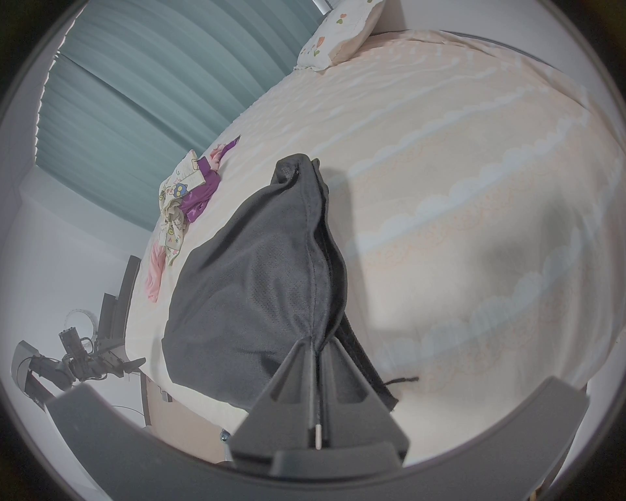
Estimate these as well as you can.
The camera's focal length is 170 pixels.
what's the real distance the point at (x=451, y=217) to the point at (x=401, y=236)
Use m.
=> 0.037
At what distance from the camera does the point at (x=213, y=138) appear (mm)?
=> 1260
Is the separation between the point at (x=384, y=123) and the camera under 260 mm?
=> Yes
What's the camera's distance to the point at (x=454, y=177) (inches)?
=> 3.8
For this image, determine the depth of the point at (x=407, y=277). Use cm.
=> 9.6
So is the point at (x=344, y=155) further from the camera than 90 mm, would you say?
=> Yes
